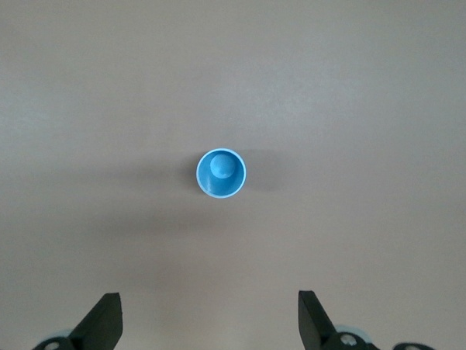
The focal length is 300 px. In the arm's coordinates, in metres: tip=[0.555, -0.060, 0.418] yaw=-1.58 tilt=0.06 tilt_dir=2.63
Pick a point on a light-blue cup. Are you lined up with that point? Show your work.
Light-blue cup: at (222, 172)
Going straight down, the gripper lands at: (228, 183)
Offset right in the picture ≈ -0.013 m
Offset up in the picture ≈ 0.016 m
Picture right, in the arm's axes = (cos(yaw), sin(yaw)) = (cos(-1.58), sin(-1.58)) = (-0.009, -1.000)
Picture up, in the arm's axes = (-sin(yaw), cos(yaw)) = (1.000, -0.009)
Move = offset right · picture right + offset up · picture up = -0.013 · (-0.009, -1.000) + 0.016 · (1.000, -0.009) = (0.016, 0.013) m
Goal = tip + move = (0.555, -0.060) + (0.016, 0.013) = (0.571, -0.047) m
Length of the move = √(0.016² + 0.013²) = 0.021 m
Lined up (within 0.02 m)? 0.021 ≥ 0.02, so no
